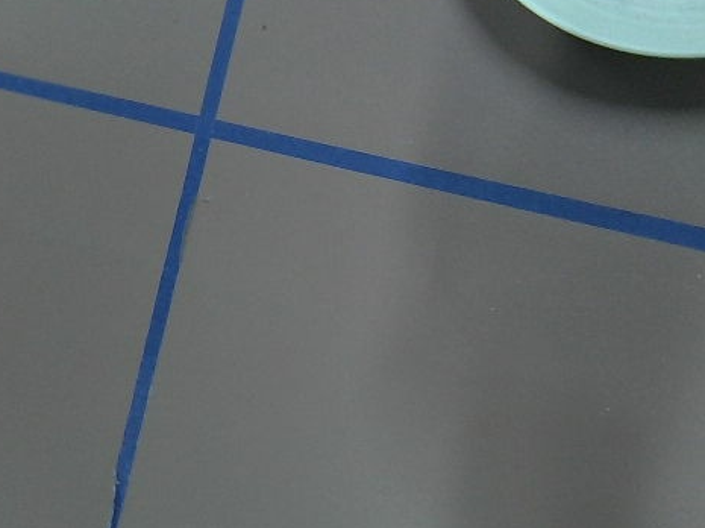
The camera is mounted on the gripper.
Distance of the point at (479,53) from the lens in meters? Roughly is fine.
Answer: 0.34 metres
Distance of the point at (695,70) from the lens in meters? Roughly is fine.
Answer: 0.31 metres
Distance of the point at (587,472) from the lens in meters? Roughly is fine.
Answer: 0.32 metres
